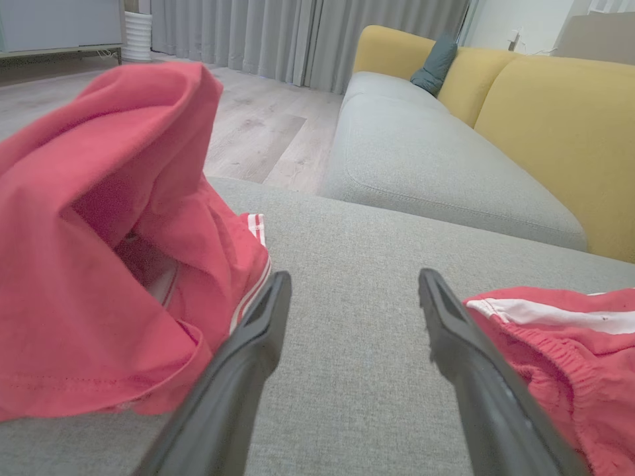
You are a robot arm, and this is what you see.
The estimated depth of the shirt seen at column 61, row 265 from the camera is 0.12 m.
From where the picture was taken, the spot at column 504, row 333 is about 0.19 m away.
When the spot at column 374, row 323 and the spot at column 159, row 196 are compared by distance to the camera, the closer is the spot at column 159, row 196.
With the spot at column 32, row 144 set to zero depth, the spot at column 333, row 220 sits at 0.22 m.
